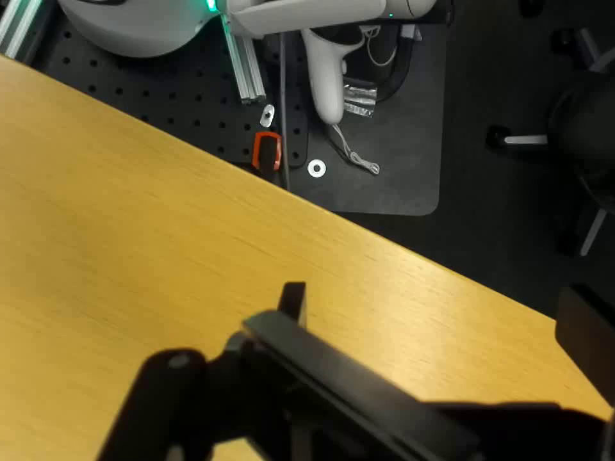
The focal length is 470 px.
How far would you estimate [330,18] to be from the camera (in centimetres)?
35.3

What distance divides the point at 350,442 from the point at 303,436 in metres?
0.016

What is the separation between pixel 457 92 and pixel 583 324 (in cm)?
112.9

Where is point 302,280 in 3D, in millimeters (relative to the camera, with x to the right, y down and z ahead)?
(-3, 38, 361)

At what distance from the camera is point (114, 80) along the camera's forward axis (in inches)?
18.56

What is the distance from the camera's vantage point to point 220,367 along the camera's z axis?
11.3cm

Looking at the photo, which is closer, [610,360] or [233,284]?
[610,360]

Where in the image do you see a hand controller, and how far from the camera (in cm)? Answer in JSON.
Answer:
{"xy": [324, 84], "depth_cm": 44.1}

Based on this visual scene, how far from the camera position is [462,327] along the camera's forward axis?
366 millimetres

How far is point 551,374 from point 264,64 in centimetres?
38.9

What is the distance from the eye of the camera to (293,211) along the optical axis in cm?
36.1

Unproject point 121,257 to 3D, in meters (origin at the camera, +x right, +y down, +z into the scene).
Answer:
(-0.135, 0.020, 0.357)

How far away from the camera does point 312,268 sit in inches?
14.22

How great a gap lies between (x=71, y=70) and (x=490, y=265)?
39.66 inches

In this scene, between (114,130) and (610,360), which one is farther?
(114,130)

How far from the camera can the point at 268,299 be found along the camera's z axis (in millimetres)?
360

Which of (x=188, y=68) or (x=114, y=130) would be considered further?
(x=188, y=68)

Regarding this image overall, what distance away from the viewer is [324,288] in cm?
36.2
